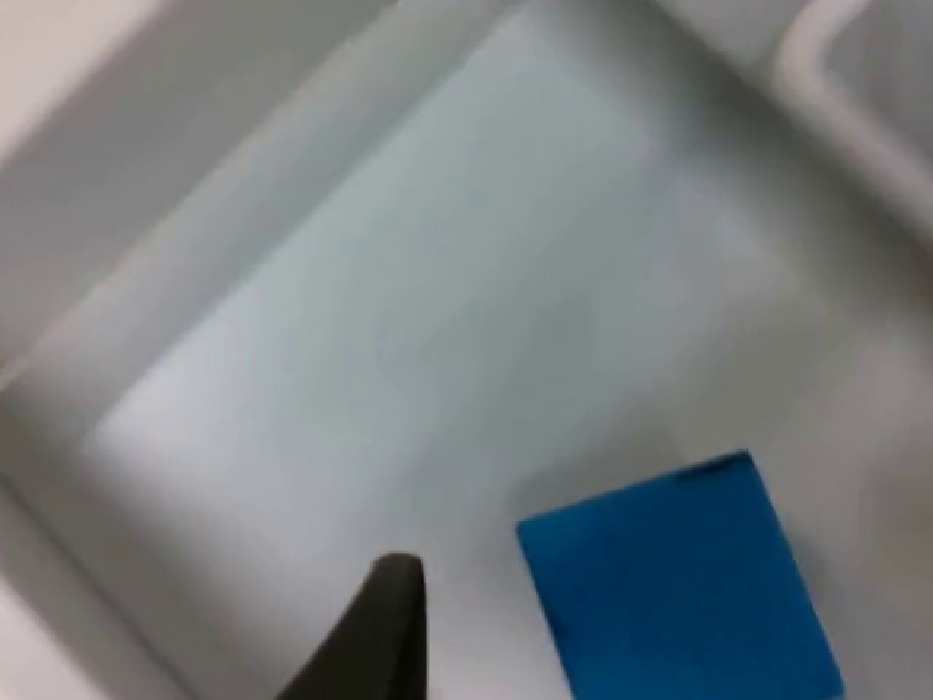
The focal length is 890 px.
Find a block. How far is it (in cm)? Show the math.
Pixel: (678, 576)
Edges: (559, 651), (798, 571)
Size in the image = √((798 - 559)² + (651 - 571)²) = 252 px
Real size ≈ 4.5 cm
Distance = focal length · real size / size in the image = 890 · 4.5 / 252 = 15.9 cm
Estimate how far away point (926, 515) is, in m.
0.23
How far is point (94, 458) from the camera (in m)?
0.22
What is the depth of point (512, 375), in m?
0.23
